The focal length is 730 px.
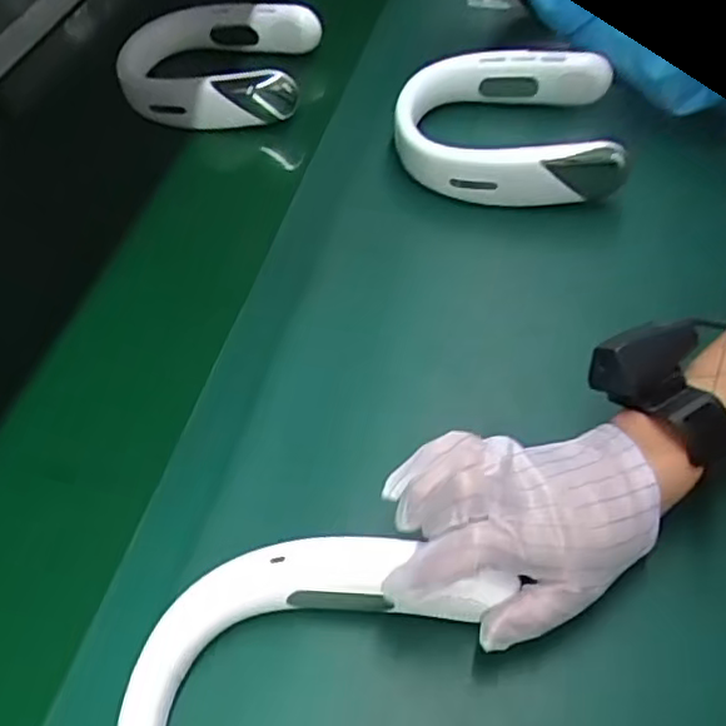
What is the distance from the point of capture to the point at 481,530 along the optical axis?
1.210 feet

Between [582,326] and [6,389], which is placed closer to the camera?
[582,326]

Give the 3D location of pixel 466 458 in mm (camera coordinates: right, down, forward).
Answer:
(56, 52, 393)

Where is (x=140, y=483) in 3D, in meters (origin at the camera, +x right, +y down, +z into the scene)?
(-0.437, 0.237, 1.435)

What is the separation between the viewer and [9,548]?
3.757 ft

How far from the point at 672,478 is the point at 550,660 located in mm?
131

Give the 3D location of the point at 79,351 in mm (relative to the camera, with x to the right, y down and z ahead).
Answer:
(-574, -24, 1479)

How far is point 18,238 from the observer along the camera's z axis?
4.546ft

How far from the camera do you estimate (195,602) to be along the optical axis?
0.393m

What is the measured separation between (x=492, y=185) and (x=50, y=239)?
1.022 metres

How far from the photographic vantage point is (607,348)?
1.384 feet

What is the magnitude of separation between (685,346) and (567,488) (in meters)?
0.125

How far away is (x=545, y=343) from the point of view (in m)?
0.726

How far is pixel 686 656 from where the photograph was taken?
43.8 centimetres

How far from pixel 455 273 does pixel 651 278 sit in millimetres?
200

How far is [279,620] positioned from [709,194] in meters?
0.546

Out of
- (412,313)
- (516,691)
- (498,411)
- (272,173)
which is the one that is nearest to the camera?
(516,691)

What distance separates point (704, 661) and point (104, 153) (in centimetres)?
118.8

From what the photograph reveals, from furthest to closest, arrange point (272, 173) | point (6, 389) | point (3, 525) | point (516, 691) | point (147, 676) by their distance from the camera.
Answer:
1. point (6, 389)
2. point (3, 525)
3. point (272, 173)
4. point (516, 691)
5. point (147, 676)

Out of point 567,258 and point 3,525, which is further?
point 3,525

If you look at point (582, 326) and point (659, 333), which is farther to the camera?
point (582, 326)

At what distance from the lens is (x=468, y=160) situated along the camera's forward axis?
62.5 cm

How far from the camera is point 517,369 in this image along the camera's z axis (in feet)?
2.402
